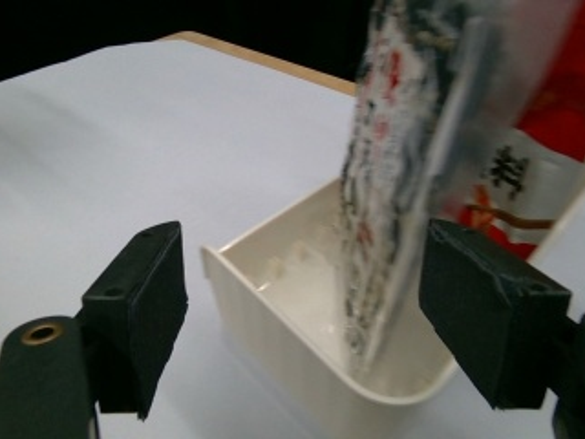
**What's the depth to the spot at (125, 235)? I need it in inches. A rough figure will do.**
13 in

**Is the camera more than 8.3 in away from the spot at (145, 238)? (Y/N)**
N

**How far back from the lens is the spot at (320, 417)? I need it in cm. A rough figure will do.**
21 cm

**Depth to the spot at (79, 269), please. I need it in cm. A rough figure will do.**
30 cm

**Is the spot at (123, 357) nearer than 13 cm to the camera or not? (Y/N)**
Y

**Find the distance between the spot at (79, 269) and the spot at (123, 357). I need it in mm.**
274 mm

